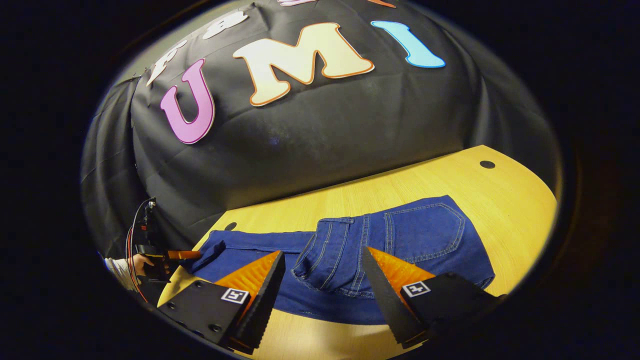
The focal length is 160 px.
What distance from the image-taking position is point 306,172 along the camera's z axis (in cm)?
48.0

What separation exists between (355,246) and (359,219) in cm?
6.8

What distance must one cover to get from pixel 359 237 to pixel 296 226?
0.195m

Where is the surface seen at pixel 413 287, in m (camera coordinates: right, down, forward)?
(0.054, 0.068, 0.062)

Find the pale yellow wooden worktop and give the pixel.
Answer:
[500,190]

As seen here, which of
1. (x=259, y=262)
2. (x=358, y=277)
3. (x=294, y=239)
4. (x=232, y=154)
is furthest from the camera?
(x=232, y=154)

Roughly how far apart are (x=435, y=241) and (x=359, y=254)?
0.355ft

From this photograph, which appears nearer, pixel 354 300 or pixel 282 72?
pixel 354 300

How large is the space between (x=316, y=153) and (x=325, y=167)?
2.20 inches

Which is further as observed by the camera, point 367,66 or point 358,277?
point 367,66

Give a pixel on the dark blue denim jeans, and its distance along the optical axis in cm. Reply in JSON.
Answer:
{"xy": [400, 250], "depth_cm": 17.5}

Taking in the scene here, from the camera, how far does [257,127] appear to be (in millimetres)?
402

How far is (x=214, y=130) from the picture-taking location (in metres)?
0.399

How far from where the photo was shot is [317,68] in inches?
12.72

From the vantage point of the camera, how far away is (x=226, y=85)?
0.334m

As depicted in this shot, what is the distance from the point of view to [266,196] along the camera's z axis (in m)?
0.545

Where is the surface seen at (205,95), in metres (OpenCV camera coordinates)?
(-0.354, -0.309, 0.317)

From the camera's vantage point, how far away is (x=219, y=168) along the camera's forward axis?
1.580ft

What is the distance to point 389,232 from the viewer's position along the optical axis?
0.685ft
